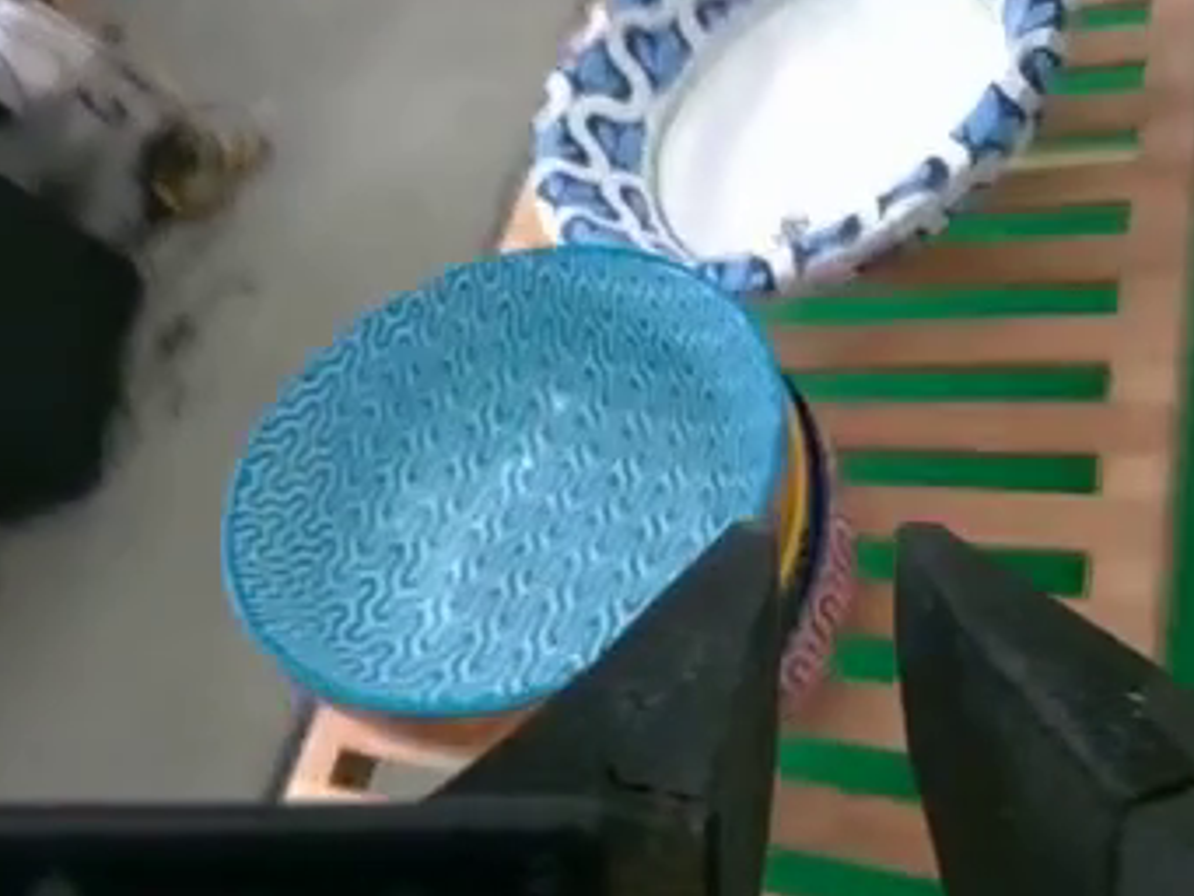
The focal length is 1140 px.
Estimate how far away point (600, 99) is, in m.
0.401
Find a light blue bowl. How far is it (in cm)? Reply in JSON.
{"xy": [519, 446], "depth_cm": 27.3}
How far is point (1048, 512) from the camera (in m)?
0.288
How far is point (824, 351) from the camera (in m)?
0.345
